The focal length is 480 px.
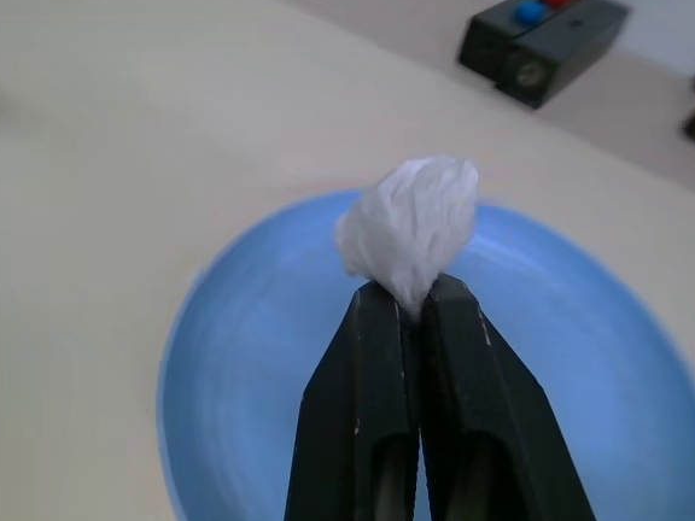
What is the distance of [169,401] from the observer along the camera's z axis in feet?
0.54

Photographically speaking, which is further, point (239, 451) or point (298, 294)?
point (298, 294)

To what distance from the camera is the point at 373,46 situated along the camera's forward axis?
0.41 metres

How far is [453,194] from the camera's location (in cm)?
8.9

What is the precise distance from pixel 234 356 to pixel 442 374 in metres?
0.14

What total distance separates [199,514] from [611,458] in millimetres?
152

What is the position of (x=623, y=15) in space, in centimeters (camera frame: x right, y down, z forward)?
(25.3, -22.6, 43.0)

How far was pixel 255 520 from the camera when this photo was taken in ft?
0.50

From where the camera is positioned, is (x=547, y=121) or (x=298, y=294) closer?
(x=298, y=294)

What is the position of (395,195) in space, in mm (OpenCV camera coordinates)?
(9, -12, 90)

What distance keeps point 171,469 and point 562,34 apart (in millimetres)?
417

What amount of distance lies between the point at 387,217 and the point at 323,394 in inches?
1.39

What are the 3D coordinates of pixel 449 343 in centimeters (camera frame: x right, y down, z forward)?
(1.5, 1.2, 7.0)

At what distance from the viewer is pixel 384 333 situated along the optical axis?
0.233 feet

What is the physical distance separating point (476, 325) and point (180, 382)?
13.3 centimetres

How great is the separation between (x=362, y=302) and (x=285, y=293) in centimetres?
14.5

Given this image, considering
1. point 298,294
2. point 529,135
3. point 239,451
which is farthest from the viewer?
point 529,135

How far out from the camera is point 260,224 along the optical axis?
223mm

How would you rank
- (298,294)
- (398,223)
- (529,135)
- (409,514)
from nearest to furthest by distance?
(409,514), (398,223), (298,294), (529,135)

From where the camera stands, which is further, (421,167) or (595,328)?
(595,328)

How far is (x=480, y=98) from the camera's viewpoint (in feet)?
1.25

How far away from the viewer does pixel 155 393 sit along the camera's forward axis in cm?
18.9

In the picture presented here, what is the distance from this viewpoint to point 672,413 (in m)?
0.19
